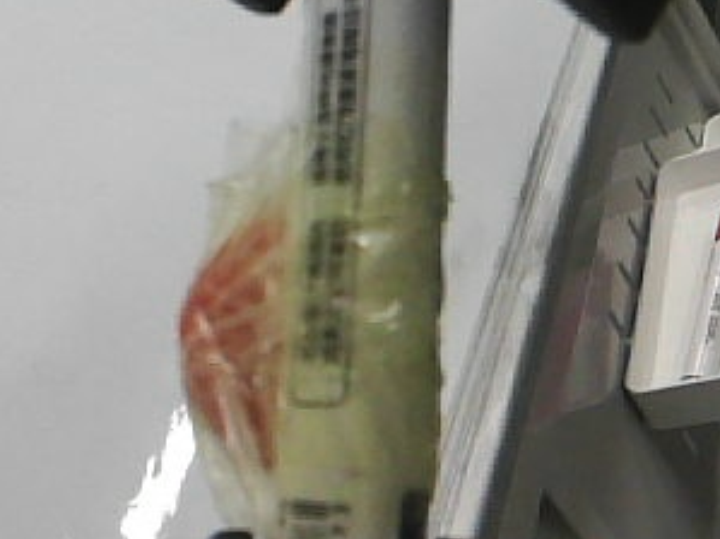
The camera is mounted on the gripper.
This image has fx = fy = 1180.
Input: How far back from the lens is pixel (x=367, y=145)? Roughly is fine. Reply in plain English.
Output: Around 111mm.
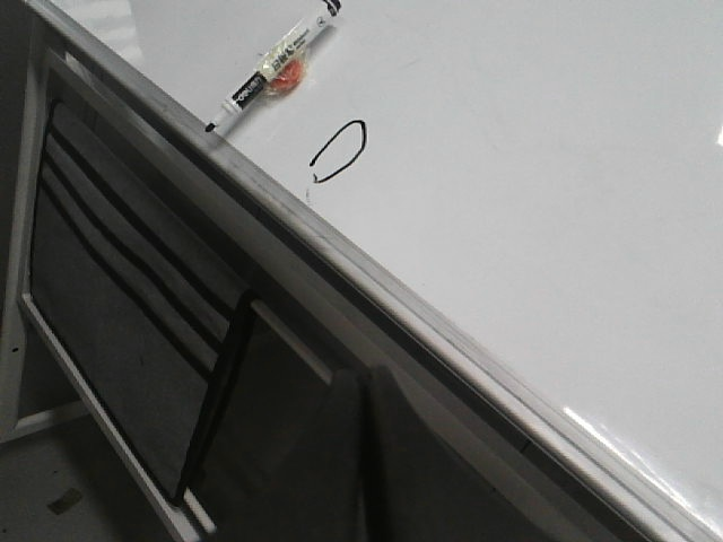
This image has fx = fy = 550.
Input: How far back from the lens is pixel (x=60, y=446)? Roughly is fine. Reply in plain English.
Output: Around 1082mm.
